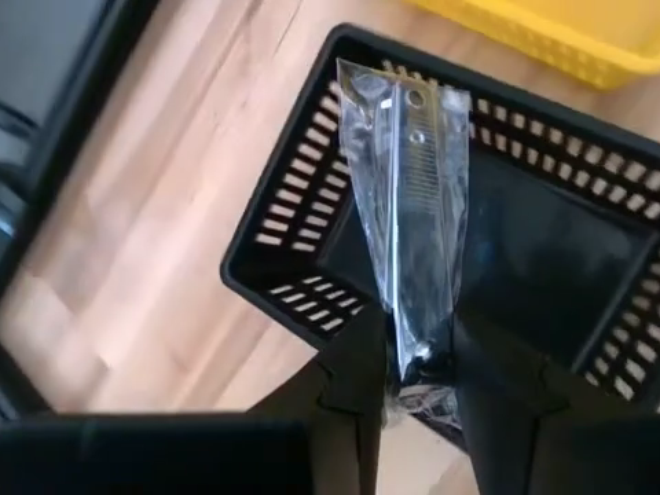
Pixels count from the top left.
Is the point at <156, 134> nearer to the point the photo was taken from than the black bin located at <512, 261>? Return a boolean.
False
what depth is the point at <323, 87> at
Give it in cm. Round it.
17cm.
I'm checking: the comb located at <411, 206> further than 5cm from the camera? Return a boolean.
True
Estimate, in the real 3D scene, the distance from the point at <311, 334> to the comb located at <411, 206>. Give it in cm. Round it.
8cm.
